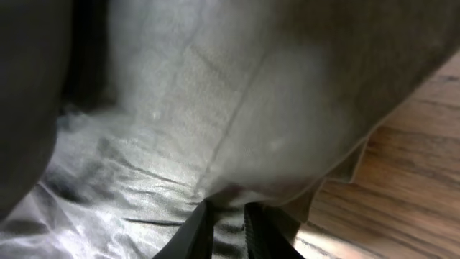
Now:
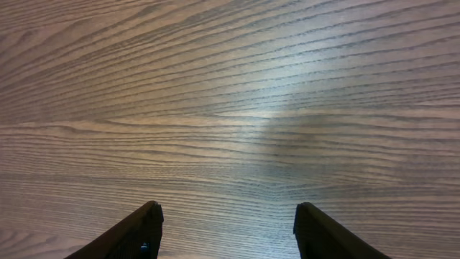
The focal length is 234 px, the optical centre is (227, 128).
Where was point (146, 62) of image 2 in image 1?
out of view
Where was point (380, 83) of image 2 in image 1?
out of view
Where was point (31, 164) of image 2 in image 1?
out of view
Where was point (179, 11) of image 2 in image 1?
out of view
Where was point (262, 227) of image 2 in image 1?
out of view
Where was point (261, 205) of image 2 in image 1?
out of view
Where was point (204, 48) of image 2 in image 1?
out of view
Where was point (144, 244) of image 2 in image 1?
on the gripper
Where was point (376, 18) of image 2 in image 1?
out of view
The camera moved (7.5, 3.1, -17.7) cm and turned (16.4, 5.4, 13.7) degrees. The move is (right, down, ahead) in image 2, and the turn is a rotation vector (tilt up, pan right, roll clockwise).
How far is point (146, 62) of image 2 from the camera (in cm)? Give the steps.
Match in image 1: out of view, so can't triangulate
Estimated depth ≈ 25.8 cm
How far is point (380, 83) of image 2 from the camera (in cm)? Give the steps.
Match in image 1: out of view, so can't triangulate
Estimated depth ≈ 19.9 cm
